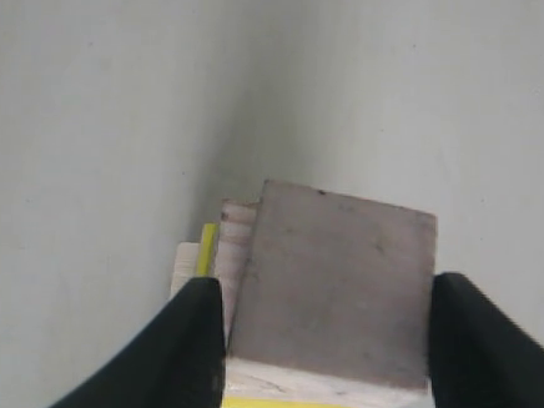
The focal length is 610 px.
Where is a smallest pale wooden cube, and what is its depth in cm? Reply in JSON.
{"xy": [330, 323], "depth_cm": 11.0}
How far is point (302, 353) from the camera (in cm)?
10.6
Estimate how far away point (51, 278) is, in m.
0.336
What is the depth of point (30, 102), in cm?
37.4
